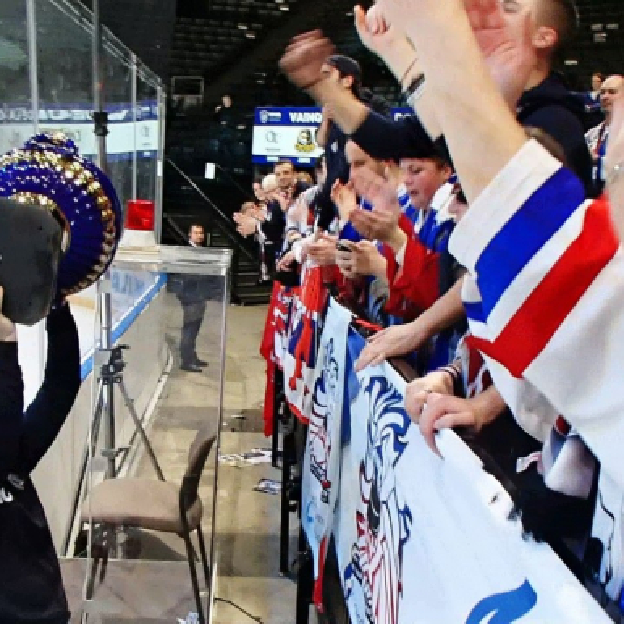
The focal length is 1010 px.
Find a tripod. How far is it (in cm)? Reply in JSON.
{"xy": [110, 455], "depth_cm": 413.4}
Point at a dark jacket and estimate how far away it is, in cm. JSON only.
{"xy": [531, 115], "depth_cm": 210.8}
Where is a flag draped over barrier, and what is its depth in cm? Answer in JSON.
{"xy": [416, 510], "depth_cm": 200.3}
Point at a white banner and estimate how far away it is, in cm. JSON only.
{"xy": [325, 434], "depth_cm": 346.2}
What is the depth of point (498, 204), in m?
1.304
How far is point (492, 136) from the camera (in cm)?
132.6
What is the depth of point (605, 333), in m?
1.321
